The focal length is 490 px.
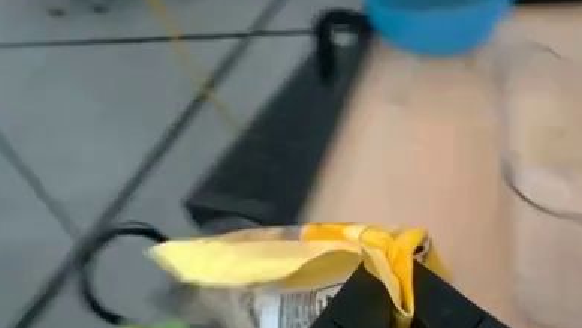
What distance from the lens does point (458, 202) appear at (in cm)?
36.8

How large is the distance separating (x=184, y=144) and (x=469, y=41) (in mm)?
1682

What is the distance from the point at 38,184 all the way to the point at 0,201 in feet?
0.484

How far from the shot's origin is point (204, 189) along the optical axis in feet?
2.898

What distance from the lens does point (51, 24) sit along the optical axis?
11.562 ft

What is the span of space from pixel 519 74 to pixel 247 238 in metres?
0.448

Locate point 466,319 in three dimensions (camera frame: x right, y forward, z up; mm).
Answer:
(26, 69, -23)

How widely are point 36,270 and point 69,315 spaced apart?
0.279 m

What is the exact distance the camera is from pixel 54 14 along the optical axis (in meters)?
3.730

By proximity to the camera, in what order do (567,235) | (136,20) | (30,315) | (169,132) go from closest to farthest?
(567,235) → (30,315) → (169,132) → (136,20)

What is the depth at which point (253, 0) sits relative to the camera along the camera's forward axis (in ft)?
10.383

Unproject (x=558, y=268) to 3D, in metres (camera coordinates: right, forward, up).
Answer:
(0.178, 0.303, -0.070)

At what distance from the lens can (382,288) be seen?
8.4 cm

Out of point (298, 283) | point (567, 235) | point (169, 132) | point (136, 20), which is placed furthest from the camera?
point (136, 20)

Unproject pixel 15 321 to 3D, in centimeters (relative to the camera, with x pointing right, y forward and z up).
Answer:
(-83.3, 153.2, -48.0)

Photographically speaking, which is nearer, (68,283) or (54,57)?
(68,283)

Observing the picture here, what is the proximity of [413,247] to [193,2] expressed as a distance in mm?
3484

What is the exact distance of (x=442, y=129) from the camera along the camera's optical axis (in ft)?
1.449

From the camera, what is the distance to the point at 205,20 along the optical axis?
305.6cm

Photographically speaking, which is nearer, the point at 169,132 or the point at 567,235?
the point at 567,235

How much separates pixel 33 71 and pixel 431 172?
310.5cm

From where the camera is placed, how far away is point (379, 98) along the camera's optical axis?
1.652ft

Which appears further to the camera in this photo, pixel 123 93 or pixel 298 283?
pixel 123 93
